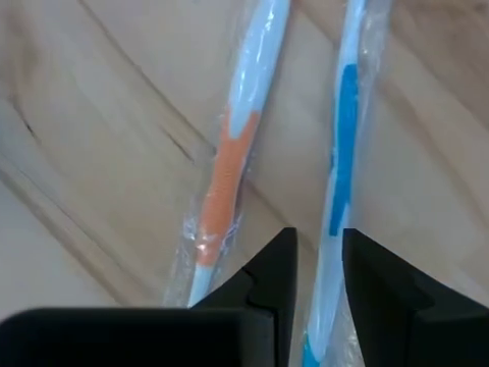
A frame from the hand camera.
Prompt: What lateral offset separates the toothbrush at [262, 42] from the gripper's fingertips?
Response: left: 20 mm

Prompt: Looking at this wrist-camera photo, should the end effector go up or down to be pointed right at the toothbrush at [262, 42]?
Response: up

